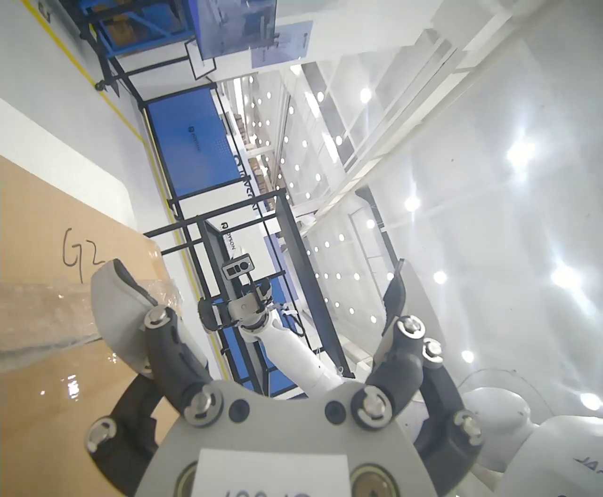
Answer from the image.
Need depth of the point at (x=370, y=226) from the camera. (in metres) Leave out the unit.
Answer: 5.46
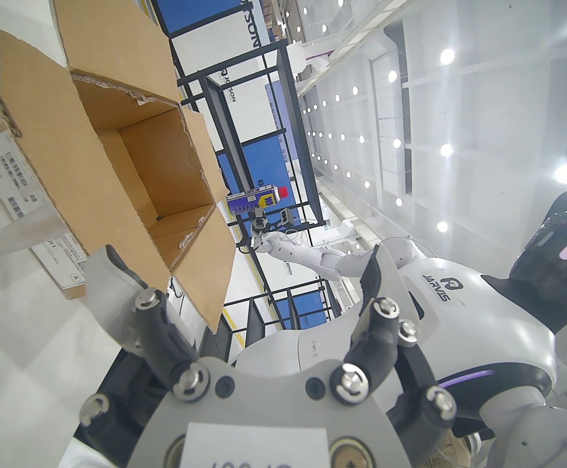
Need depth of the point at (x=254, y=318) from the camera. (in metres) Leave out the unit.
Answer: 1.72
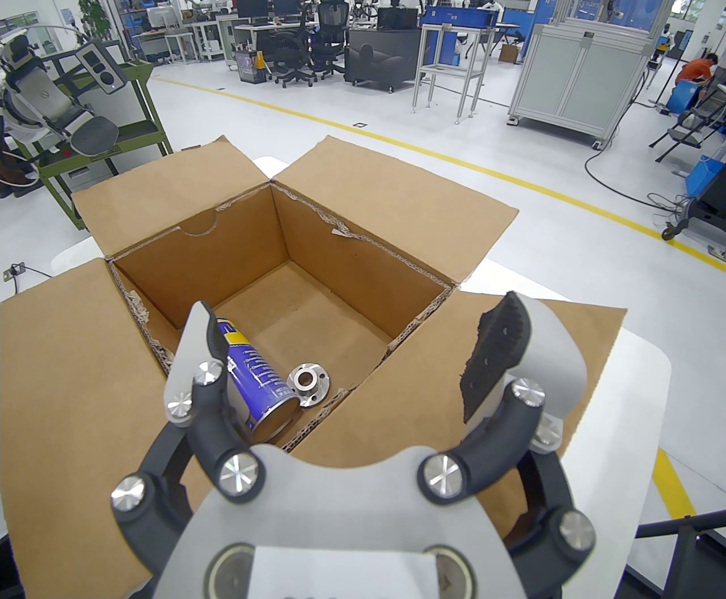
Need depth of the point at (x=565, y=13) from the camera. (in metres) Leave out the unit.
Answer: 1.98
